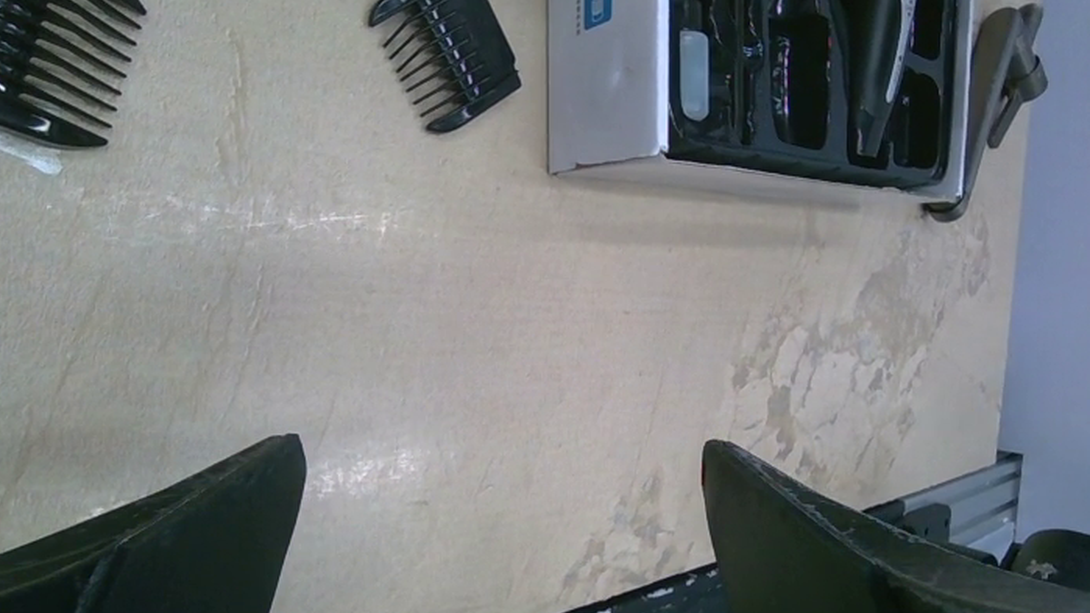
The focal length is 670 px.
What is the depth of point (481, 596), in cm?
27.7
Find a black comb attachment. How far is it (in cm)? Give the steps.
Position in the image: (449, 52)
Edge pixels: (397, 75), (496, 21)
Span in the image = √((496 - 397)² + (75 - 21)²) = 113 px
Real span ≈ 4.2 cm
Distance = focal length × real span / span in the image = 670 × 4.2 / 113 = 24.9 cm
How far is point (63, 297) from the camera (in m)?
0.178
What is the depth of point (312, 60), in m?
0.214
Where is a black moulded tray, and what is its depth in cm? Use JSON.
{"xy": [766, 8], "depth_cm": 27.4}
